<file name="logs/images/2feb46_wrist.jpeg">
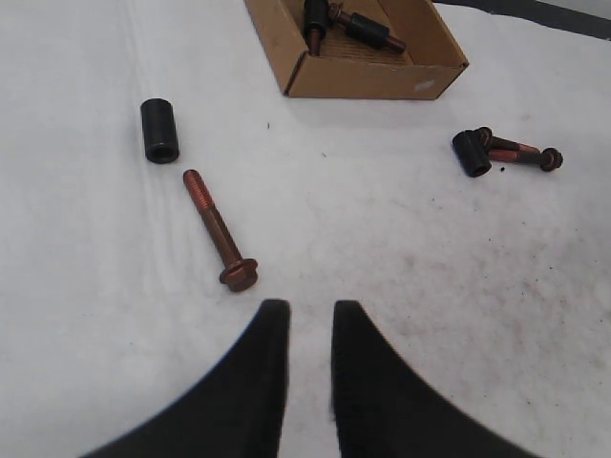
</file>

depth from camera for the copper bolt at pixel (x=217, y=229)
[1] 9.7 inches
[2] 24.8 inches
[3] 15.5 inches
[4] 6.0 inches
1
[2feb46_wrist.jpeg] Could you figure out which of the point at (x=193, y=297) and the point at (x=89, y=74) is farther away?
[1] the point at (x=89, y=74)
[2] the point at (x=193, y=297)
1
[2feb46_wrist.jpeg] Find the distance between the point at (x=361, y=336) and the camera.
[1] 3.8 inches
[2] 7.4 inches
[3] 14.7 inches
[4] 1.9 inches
1
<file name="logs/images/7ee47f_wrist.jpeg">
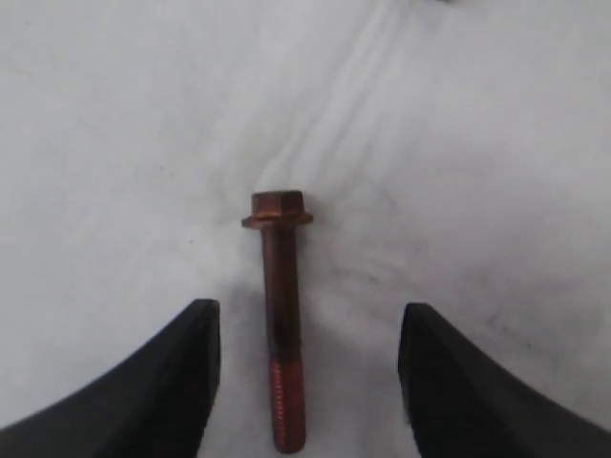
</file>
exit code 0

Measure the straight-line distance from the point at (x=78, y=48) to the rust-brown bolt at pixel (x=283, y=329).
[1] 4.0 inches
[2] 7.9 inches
1
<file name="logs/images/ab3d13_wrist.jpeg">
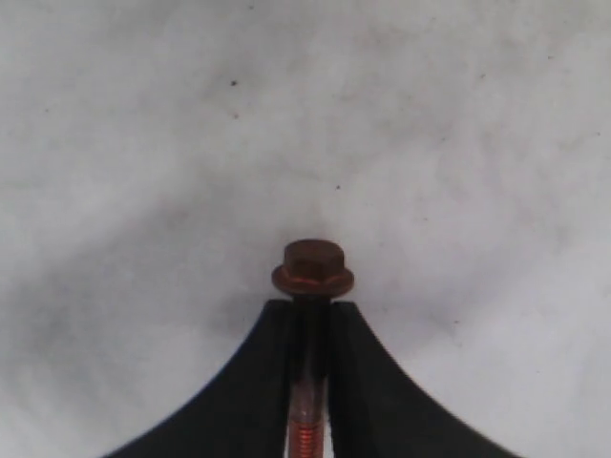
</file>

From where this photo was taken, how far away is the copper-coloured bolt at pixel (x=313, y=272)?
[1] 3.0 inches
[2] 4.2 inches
2
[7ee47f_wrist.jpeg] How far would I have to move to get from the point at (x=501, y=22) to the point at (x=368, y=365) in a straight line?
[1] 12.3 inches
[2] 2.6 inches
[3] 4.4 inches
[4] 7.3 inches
3
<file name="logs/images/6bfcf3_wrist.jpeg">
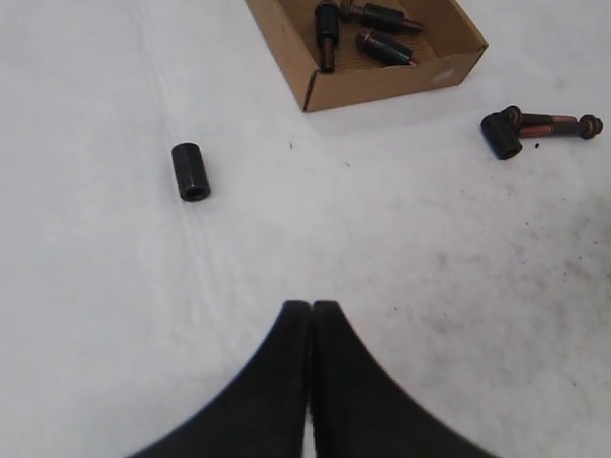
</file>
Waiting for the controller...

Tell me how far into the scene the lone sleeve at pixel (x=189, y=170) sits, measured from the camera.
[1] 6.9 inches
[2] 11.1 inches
2
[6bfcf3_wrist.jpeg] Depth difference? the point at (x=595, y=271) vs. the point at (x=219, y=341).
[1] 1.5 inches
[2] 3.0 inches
2
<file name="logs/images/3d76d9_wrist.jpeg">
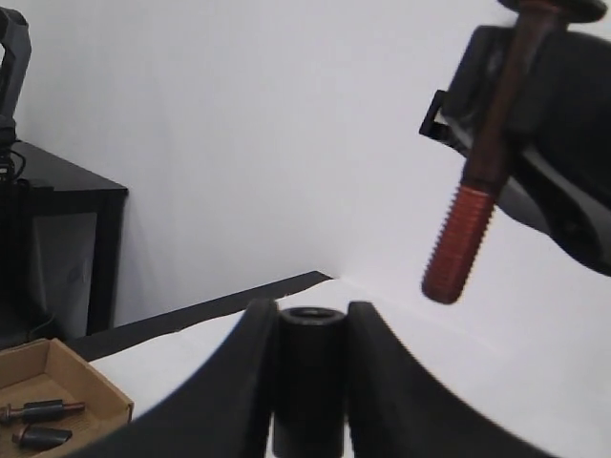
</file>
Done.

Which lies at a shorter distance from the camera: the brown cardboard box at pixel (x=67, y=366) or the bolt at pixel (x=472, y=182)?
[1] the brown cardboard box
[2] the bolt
2
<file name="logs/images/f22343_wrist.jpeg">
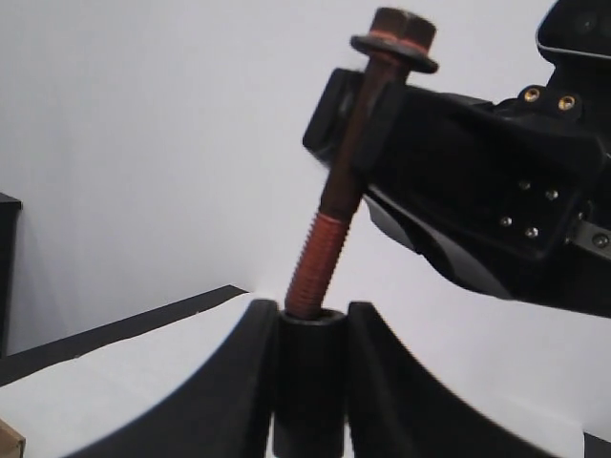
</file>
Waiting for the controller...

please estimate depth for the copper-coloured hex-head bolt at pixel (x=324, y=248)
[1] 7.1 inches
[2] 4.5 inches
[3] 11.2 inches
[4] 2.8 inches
2
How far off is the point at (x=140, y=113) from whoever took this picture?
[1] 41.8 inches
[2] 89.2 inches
1
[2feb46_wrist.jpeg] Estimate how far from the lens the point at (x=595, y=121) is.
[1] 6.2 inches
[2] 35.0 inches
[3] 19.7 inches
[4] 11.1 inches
3
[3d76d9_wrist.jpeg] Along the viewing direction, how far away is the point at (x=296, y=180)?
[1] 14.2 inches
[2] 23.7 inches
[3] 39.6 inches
3
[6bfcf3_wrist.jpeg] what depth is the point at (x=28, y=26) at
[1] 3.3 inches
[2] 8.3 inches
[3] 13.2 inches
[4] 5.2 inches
3
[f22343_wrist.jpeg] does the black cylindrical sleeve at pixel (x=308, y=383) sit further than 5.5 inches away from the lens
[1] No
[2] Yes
1
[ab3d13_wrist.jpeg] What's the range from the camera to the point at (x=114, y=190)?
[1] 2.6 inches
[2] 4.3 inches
2
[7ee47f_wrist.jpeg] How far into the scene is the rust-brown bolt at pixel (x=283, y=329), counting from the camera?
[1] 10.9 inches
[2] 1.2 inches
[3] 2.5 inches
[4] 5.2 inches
4
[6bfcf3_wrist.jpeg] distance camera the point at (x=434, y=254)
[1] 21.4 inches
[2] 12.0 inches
2
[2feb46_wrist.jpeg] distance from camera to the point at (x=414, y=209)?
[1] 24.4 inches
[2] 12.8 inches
2
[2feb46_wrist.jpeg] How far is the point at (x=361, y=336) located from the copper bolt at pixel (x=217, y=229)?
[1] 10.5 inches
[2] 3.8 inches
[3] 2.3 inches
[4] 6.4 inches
4
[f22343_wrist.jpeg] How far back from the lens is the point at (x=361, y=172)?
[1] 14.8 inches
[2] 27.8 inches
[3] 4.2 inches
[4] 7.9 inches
3
